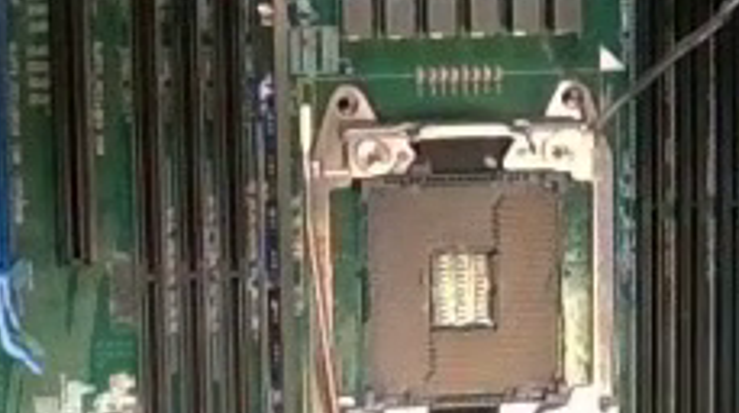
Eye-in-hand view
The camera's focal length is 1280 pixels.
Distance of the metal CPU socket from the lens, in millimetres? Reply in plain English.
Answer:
From the viewpoint of this photo, the metal CPU socket is 318 millimeters away.
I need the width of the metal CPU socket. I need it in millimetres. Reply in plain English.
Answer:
In reality, the metal CPU socket is 49 millimeters wide.
